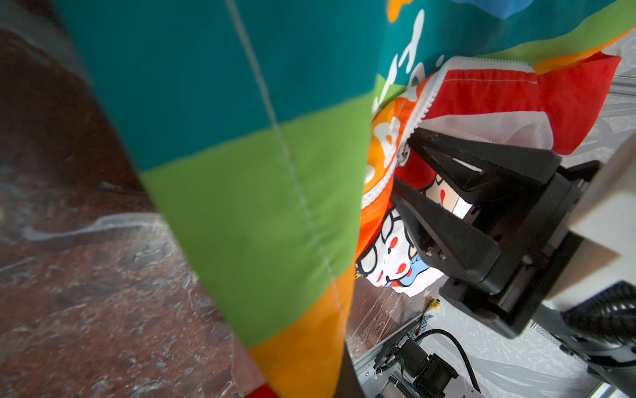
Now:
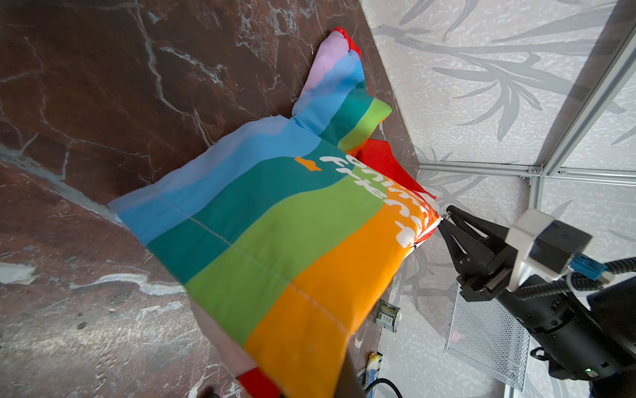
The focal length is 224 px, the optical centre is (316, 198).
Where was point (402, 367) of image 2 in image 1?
[460, 319]
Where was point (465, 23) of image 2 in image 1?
out of view
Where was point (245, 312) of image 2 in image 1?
moved
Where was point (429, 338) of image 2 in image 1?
hidden
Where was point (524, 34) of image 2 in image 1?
out of view
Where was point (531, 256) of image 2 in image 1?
moved
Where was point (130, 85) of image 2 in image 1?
out of view
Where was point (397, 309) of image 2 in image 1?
hidden
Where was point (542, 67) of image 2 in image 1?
out of view
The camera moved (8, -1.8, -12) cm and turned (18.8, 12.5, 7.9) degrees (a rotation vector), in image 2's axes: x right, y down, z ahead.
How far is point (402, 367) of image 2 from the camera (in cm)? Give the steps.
Same point in image 1: (460, 319)
Lens distortion: small, but non-square pixels can throw off triangulation
Depth by eye ≈ 80.1 cm
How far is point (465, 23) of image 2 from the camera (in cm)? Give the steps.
Same point in image 1: out of view, so can't triangulate
Depth by eye ≈ 41.8 cm
